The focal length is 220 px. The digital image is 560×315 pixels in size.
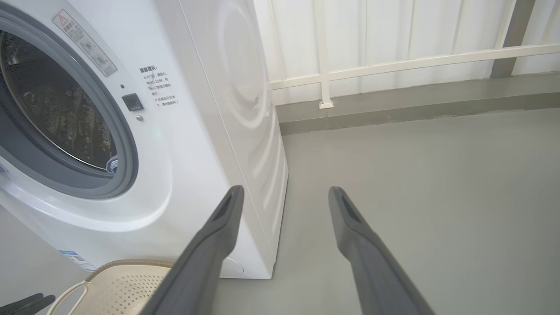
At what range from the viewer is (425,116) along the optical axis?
100.5cm

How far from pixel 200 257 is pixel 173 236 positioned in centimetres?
43.7

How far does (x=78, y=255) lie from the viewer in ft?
1.888

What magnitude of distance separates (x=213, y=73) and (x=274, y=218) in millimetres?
400

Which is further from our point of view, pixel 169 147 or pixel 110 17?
pixel 169 147

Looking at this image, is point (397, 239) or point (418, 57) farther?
point (418, 57)

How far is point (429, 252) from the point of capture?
0.518 meters

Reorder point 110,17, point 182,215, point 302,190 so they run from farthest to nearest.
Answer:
1. point 302,190
2. point 182,215
3. point 110,17

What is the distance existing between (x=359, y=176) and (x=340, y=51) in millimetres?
683

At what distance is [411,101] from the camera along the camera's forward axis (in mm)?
1029

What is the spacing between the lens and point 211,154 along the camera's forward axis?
1.003ft

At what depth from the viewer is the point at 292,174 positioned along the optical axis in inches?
34.51

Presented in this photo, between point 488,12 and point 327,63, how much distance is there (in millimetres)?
734

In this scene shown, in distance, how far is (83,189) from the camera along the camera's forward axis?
0.429m

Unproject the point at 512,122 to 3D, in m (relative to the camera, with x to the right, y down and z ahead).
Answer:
(0.997, -0.221, 0.864)

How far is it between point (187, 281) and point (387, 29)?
1.292 meters

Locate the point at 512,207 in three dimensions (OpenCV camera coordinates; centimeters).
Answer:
(64.5, 9.1, 56.0)

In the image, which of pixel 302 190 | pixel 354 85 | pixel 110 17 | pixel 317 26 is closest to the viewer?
pixel 110 17

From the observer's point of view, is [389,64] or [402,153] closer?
[402,153]

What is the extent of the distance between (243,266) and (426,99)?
1.111 metres

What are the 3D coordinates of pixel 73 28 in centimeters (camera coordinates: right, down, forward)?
(-24.3, -17.3, 24.0)

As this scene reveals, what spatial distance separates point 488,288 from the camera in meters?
0.425

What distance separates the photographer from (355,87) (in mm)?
1206
